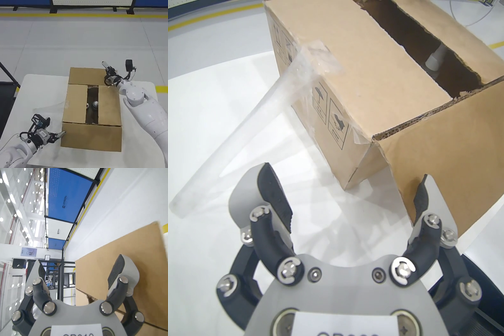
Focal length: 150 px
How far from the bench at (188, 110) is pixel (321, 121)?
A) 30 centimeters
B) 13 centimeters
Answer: A
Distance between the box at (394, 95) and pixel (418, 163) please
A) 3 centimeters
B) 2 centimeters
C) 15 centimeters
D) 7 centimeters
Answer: D
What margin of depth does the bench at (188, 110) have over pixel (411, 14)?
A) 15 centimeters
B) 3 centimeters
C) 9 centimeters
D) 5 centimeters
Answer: C
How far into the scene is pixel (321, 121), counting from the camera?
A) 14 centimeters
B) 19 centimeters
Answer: B
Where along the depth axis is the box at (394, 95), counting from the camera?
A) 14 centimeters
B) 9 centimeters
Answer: A
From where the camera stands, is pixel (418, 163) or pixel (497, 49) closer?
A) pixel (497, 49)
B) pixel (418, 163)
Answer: B
